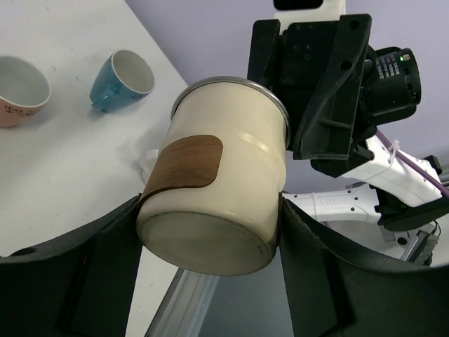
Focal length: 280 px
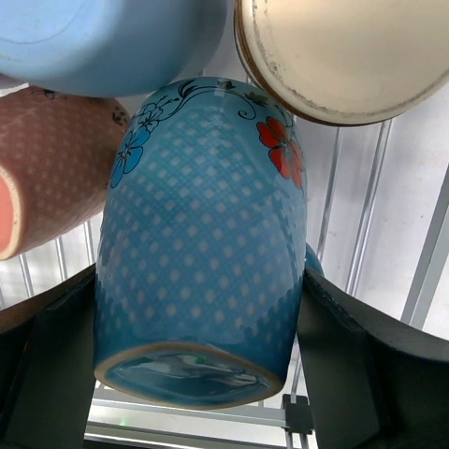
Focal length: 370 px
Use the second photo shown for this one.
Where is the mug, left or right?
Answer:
left
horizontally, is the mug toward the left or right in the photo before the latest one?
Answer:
left
